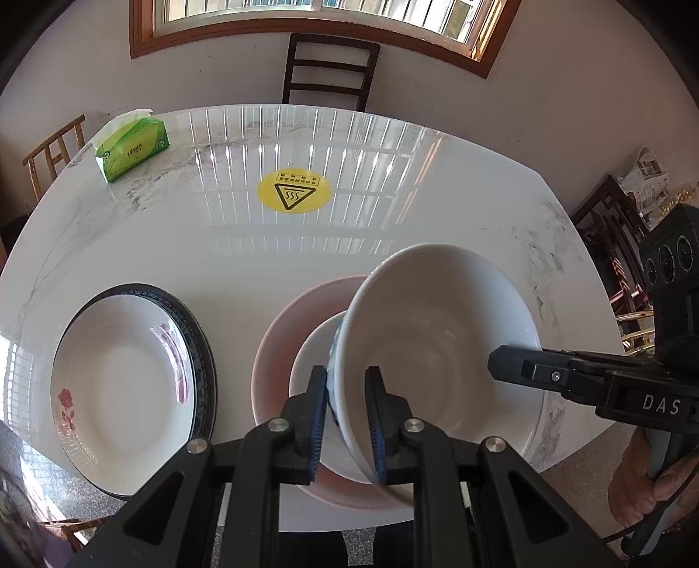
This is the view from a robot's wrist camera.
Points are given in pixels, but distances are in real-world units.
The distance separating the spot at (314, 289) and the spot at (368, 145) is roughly 14.8 inches.
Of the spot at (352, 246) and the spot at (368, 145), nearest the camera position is the spot at (352, 246).
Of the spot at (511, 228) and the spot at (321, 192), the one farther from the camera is the spot at (511, 228).
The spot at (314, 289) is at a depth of 6.7 inches.
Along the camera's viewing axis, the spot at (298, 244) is 11.3 inches out.
